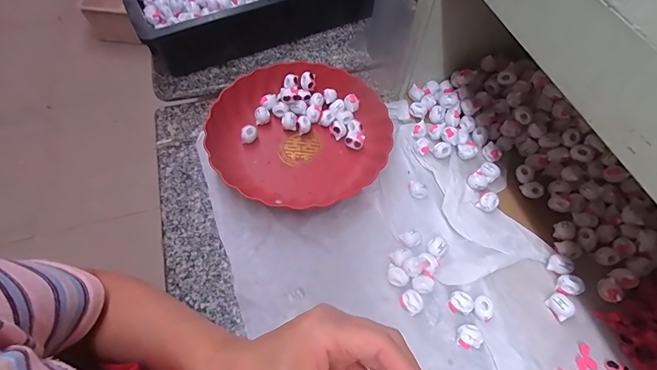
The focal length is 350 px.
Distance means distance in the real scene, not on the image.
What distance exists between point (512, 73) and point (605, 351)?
0.363 m

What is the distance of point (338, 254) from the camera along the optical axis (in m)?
0.425

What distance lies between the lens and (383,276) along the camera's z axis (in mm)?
413

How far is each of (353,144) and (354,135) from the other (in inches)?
0.60

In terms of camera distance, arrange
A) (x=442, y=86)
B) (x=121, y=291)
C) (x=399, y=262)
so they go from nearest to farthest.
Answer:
(x=121, y=291) → (x=399, y=262) → (x=442, y=86)

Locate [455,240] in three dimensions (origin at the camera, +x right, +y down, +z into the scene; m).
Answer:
(0.159, 0.070, 0.436)

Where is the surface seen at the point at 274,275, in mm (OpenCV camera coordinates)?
(-63, 107, 410)

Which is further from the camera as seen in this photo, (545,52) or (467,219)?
(467,219)

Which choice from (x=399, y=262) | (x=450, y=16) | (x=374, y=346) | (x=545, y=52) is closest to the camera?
(x=374, y=346)

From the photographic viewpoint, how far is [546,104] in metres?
0.482

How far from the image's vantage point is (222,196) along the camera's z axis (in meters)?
0.465

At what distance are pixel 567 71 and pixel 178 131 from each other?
482 millimetres

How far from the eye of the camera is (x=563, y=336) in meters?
0.372

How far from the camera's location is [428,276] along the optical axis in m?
0.402

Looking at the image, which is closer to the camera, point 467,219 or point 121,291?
point 121,291

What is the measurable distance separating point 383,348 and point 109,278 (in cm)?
26.8

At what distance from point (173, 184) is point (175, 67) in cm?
20.7

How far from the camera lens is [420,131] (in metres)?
0.493

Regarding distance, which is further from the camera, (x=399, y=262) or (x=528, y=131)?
(x=528, y=131)

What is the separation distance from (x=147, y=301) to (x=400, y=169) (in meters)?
0.350

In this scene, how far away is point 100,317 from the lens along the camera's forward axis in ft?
0.962

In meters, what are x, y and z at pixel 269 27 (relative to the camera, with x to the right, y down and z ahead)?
(-0.096, -0.257, 0.569)

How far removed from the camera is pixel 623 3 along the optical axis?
0.218 meters
